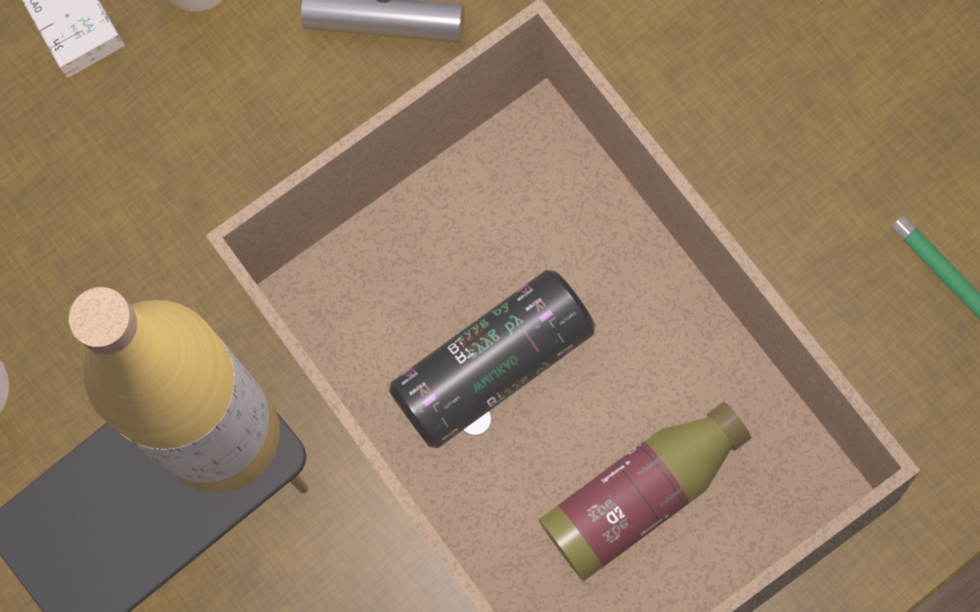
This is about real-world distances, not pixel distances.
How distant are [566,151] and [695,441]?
9.03 inches

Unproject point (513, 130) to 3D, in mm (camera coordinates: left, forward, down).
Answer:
(-16, 1460, -120)

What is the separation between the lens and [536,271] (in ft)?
4.705

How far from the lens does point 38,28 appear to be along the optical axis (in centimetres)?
148.4

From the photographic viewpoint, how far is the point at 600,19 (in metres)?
1.478

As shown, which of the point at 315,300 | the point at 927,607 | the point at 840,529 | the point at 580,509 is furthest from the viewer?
the point at 927,607

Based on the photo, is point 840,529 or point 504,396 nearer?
point 840,529

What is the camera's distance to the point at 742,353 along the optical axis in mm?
1410

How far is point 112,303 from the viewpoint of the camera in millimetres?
1045

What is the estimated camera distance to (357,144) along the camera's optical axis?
134.5 cm

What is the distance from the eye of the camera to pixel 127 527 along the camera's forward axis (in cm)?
132.4

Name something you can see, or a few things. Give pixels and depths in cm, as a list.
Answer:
- bottle (642,489): 134.3 cm

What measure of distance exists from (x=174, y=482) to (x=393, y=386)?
154 mm

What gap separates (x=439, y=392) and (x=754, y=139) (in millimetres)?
283

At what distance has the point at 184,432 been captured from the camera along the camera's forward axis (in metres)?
1.155

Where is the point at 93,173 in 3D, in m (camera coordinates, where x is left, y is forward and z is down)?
(0.274, 1.478, -0.092)

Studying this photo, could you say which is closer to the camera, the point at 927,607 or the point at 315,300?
the point at 315,300

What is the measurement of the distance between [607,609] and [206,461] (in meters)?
0.299
